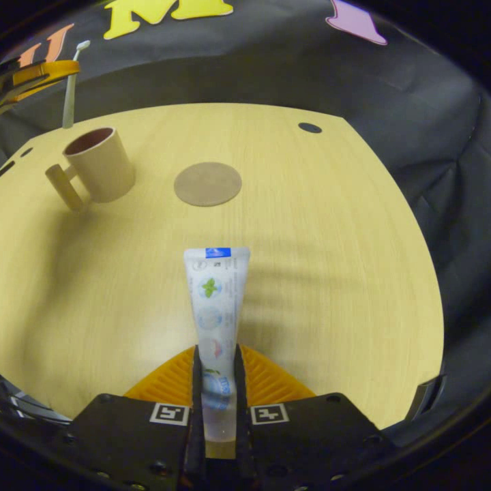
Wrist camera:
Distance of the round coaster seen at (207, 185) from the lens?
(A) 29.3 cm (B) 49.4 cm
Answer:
A
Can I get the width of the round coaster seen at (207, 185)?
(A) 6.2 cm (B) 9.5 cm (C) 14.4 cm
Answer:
B
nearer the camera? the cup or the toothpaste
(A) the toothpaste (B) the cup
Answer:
A
